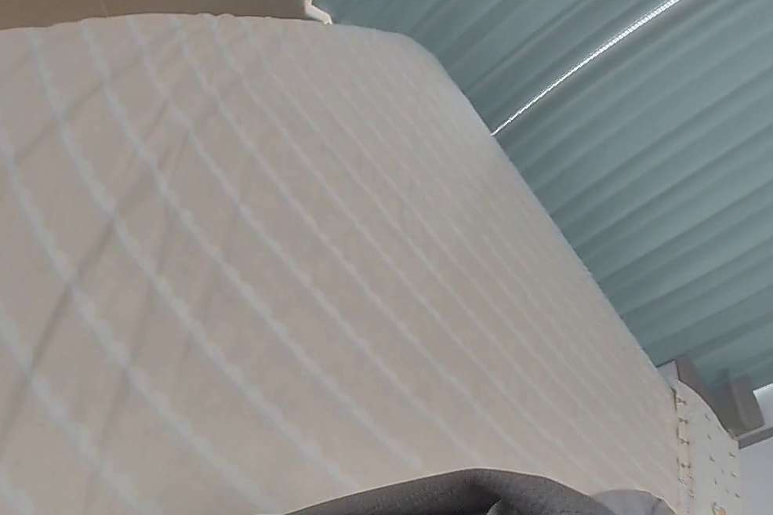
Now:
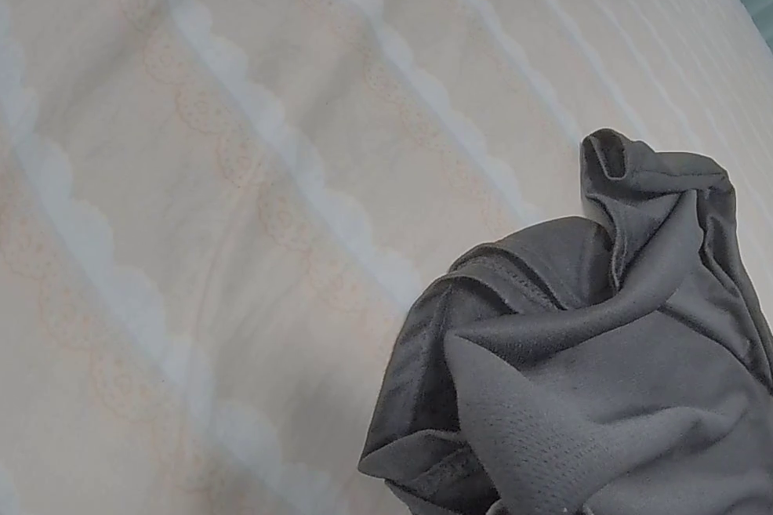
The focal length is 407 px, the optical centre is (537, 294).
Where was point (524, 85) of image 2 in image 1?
[219, 379]
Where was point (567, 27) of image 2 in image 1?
[259, 314]
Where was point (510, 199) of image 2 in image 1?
[207, 459]
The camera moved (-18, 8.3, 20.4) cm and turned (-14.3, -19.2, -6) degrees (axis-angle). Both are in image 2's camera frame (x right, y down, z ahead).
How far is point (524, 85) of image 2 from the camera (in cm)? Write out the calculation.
Match in image 1: (219, 379)
Lens distortion: too large to triangulate
Depth ≈ 22.1 cm
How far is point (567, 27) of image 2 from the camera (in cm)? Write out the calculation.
Match in image 1: (259, 314)
Lens distortion: too large to triangulate
Depth ≈ 26.6 cm
